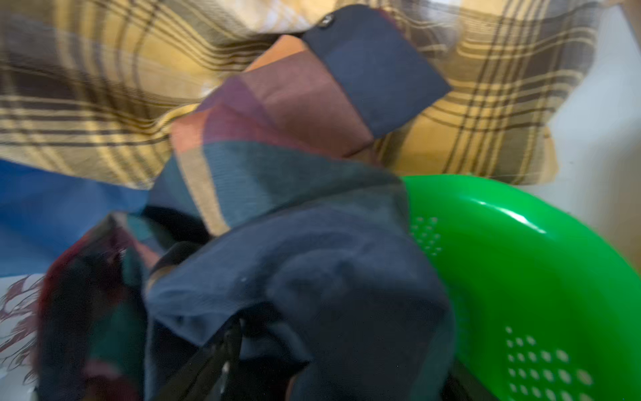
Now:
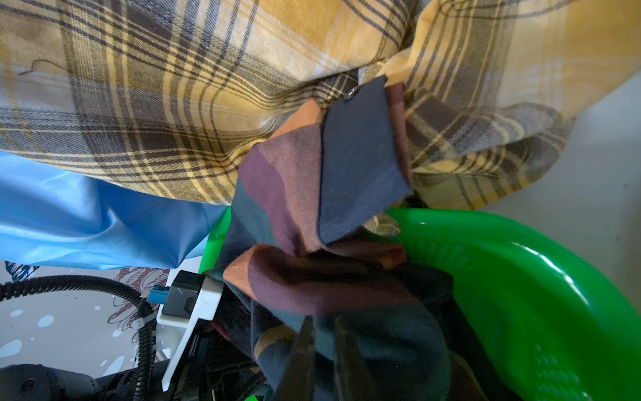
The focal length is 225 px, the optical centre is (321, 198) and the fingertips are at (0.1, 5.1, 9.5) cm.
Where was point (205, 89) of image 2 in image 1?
[123, 29]
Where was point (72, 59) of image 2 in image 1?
out of view
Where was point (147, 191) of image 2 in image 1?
[23, 160]
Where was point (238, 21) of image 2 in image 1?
out of view
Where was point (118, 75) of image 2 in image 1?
out of view
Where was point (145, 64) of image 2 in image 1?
out of view
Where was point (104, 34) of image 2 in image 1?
out of view
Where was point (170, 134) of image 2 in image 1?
[65, 81]
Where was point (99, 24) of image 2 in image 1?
out of view
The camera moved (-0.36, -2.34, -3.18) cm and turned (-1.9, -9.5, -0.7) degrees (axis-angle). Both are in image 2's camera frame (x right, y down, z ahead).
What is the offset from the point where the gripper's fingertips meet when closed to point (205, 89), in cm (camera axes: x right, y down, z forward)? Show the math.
Match in image 1: (123, 29)
Lens distortion: small
Without the rotation = (123, 29) rotated by (1.9, 9.5, 0.7) degrees = (179, 36)
Parallax in y = 36 − 89 = -53 px
Pixels from centre = 36 − 198 = -162 px
Depth = (focal length × move down − pixels from centre × move ahead) / parallax = (225 × (-2.34) − (-162) × (-3.18)) / (-53) = (-526.5 − 515.16) / (-53) = -1041.66 / (-53) = 19.7 cm
Right of the camera ≈ -10.3 cm
Down from the camera ≈ -8.8 cm
Offset = (right, down, depth) − fingertips = (-10.3, -8.8, 19.7) − (0.1, 5.1, 9.5) = (-10.4, -13.9, 10.2) cm
Between the fingers? no
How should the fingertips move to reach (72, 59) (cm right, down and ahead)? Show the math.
Match in image 1: out of view, so can't triangulate
Estimated depth ≈ 16.2 cm
Right of the camera ≈ -18.0 cm
Down from the camera ≈ -9.3 cm
Offset = (right, down, depth) − fingertips = (-18.0, -9.3, 16.2) − (0.1, 5.1, 9.5) = (-18.1, -14.4, 6.7) cm
Between the fingers? no
